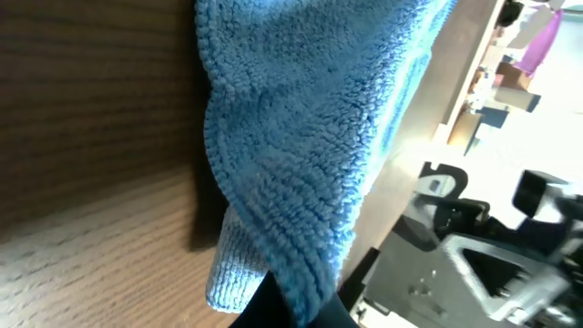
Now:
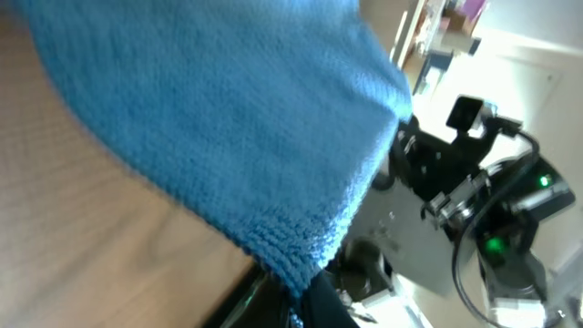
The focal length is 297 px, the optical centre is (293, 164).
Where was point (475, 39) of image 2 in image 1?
[533, 96]
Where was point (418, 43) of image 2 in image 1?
[470, 103]
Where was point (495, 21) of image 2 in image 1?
[552, 74]
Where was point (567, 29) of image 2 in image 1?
out of view
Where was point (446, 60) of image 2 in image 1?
[501, 117]
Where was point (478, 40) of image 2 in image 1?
[537, 97]
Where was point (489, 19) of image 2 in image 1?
[546, 72]
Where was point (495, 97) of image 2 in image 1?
[555, 153]
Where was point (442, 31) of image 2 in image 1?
[495, 87]
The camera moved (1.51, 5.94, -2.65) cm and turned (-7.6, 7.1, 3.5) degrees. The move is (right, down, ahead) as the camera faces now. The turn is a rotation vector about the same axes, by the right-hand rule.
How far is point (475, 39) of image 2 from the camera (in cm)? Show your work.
Match in image 1: (533, 96)
Lens distortion: small
Corrected for the turn = (533, 96) rotated by (7.6, -7.1, -3.5) degrees = (480, 48)
Parallax in y = 48 - 39 = 9 px, too small to triangulate
Depth by eye ≈ 146.4 cm
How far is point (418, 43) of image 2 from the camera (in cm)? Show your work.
Match in image 1: (470, 103)
Lens distortion: small
Corrected for the turn = (470, 103) rotated by (7.6, -7.1, -3.5) degrees = (424, 56)
Parallax in y = 56 - 43 = 13 px
Pixels from centre = 56 - 164 = -108 px
Depth = (focal length · move down - pixels from centre · move ahead) / parallax = (297 · 5.94 - (-108) · (-2.65)) / 13 = (1764.18 - 286.2) / 13 = 1477.98 / 13 = 113.7 cm
